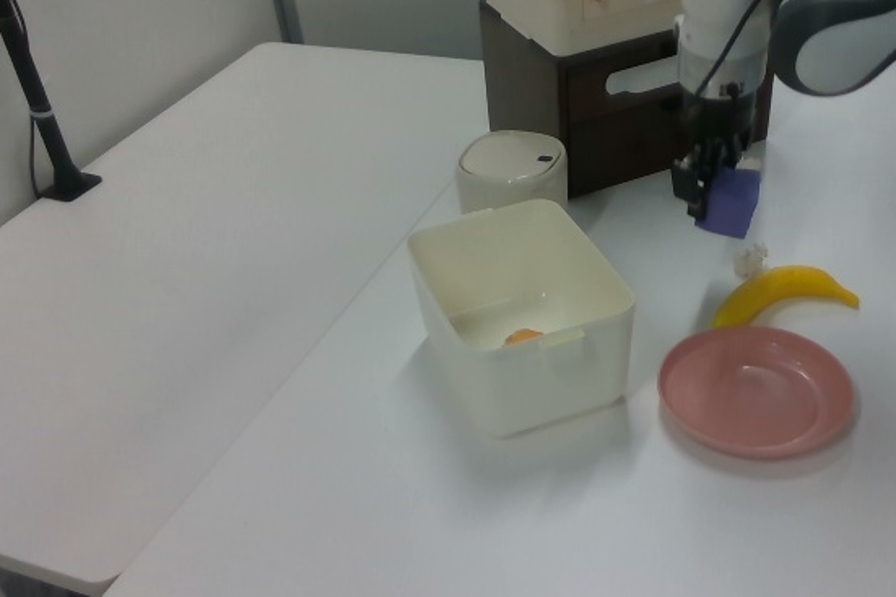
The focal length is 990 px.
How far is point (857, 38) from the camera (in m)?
0.831
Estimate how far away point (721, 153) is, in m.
1.064
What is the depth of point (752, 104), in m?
1.027
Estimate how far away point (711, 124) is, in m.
1.025
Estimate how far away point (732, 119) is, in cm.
101.9
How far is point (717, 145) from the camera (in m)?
1.065
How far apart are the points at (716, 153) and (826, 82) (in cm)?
21.8
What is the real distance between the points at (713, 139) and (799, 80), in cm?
18.6
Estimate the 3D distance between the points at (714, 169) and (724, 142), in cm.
3.2
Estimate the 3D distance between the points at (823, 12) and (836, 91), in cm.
7.5
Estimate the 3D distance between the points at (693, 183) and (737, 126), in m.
0.075
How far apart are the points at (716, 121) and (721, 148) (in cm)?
5.0
